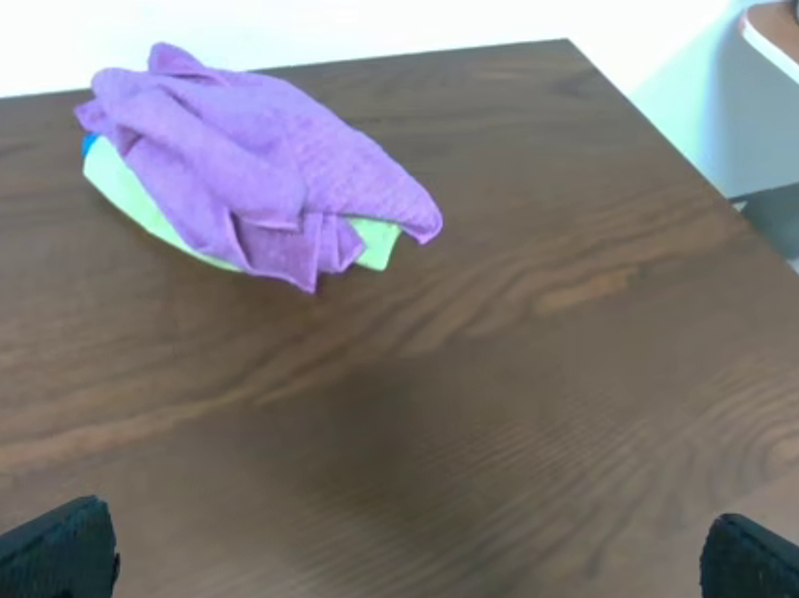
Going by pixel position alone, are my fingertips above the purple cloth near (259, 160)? No
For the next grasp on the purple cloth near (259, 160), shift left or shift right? Left
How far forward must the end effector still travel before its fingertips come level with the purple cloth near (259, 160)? 333 mm
